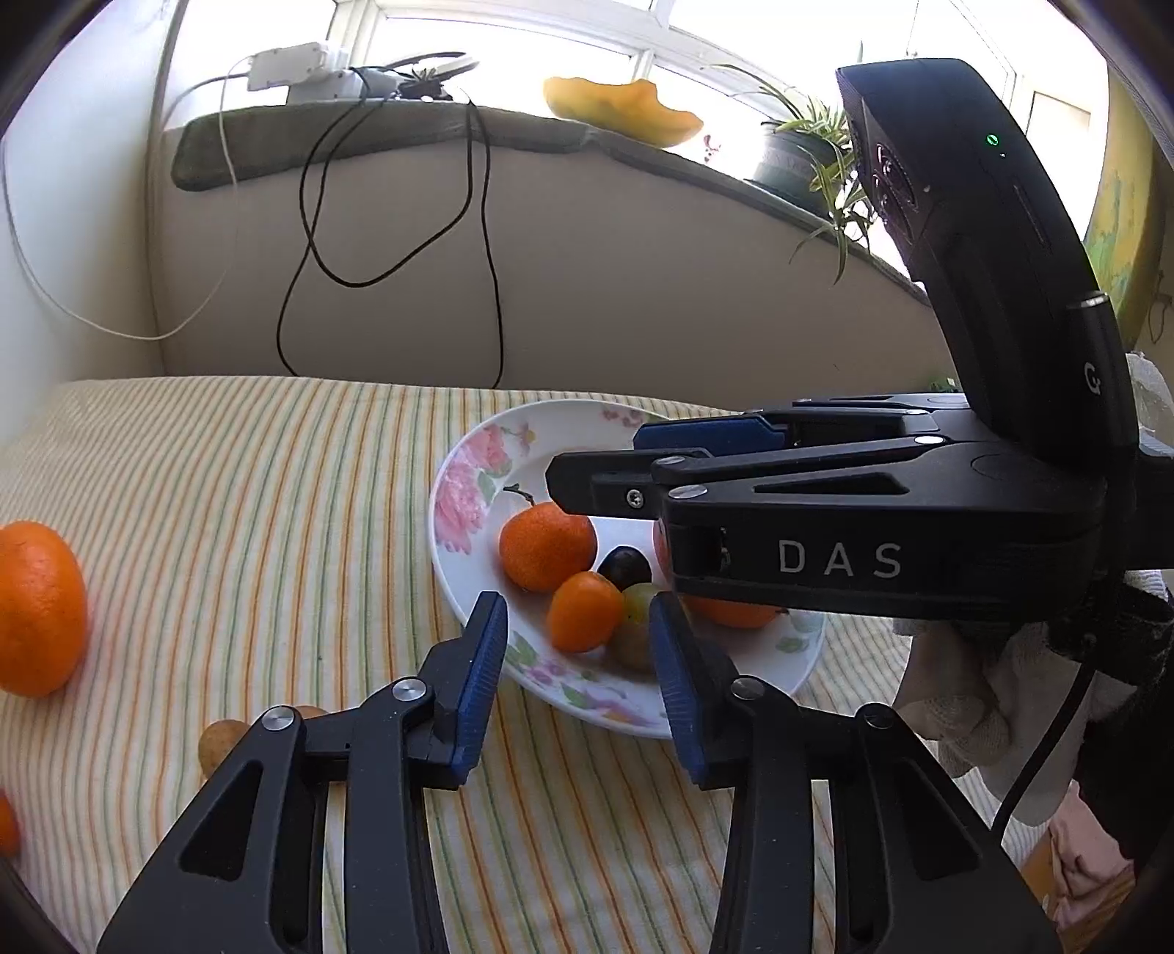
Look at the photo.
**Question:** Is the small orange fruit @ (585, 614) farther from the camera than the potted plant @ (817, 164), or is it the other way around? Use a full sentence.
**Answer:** Between the potted plant @ (817, 164) and the small orange fruit @ (585, 614), the one that lies farther from the camera is the potted plant.

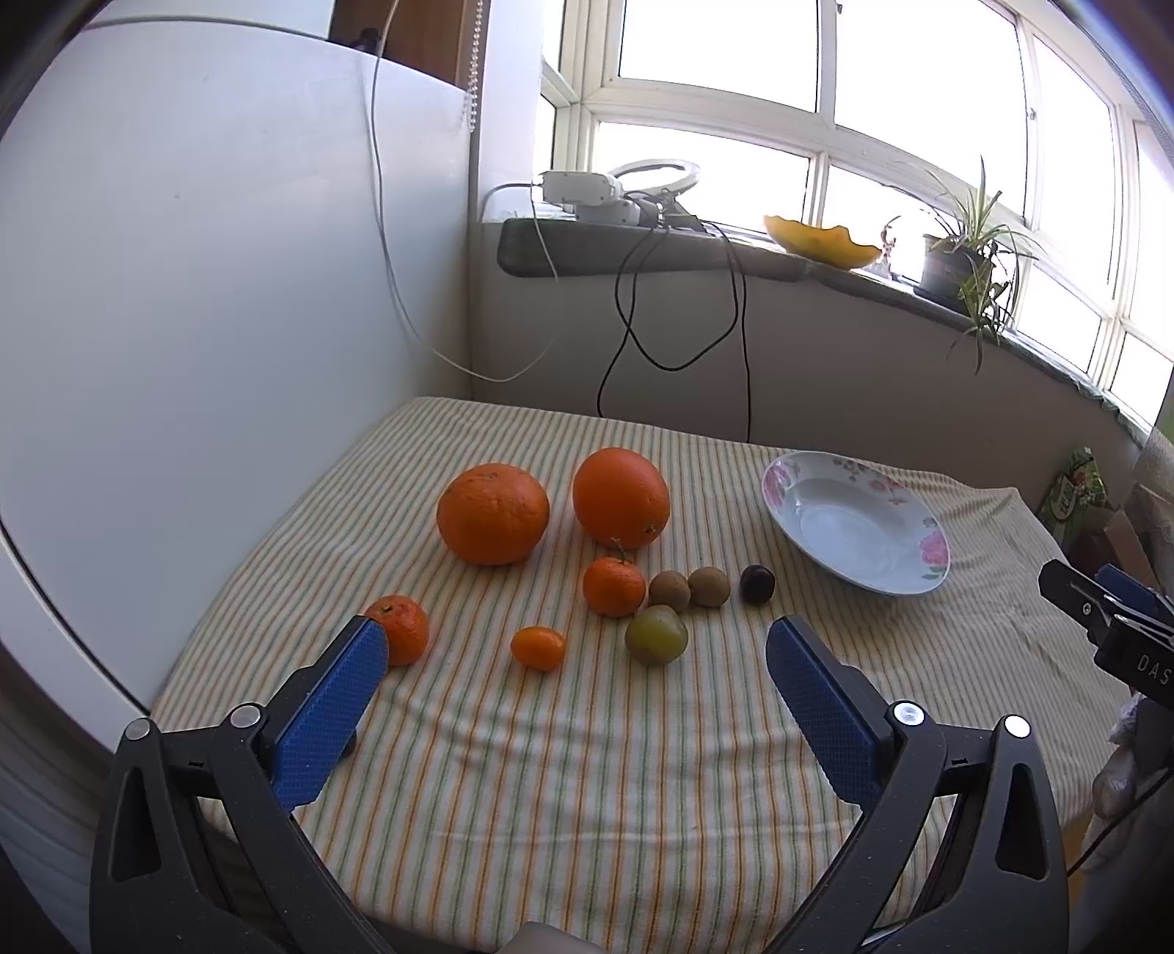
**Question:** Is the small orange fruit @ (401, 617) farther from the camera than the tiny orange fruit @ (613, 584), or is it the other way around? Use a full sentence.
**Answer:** Between the tiny orange fruit @ (613, 584) and the small orange fruit @ (401, 617), the one that lies farther from the camera is the tiny orange fruit.

